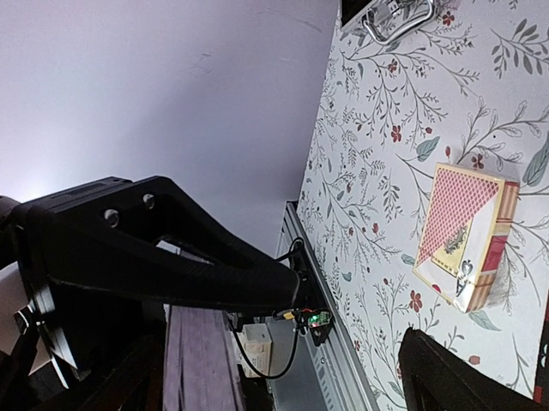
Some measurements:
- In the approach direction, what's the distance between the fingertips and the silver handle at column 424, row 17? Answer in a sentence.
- The forward distance from the fingertips along the tool axis to the silver handle at column 424, row 17 is 18.8 centimetres.
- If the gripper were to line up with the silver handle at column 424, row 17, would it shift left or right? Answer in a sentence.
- In this image, the silver handle at column 424, row 17 sits on the gripper's right.
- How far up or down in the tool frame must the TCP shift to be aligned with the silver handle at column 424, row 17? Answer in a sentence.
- The gripper's vertical error to the silver handle at column 424, row 17, expressed in its own frame, is 15.2 centimetres up.
